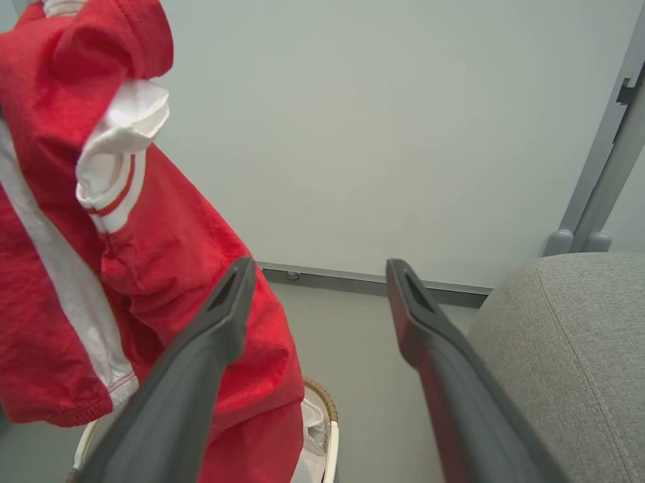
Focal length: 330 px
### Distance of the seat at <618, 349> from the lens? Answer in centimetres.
About 26.3 cm

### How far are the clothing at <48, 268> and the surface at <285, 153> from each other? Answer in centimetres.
About 52.7 cm

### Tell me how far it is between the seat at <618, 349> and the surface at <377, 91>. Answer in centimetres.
About 47.2 cm

